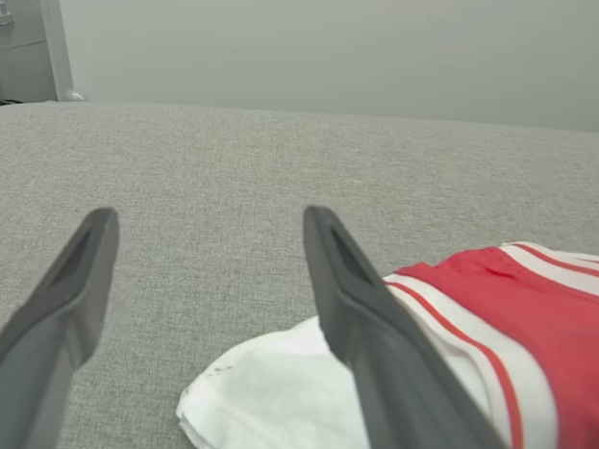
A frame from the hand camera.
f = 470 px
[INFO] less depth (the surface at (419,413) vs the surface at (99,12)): The surface at (419,413).
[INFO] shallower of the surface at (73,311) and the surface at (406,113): The surface at (73,311).
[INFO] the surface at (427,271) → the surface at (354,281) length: 16 cm.
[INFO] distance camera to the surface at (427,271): 24 cm.
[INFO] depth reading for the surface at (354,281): 9 cm.
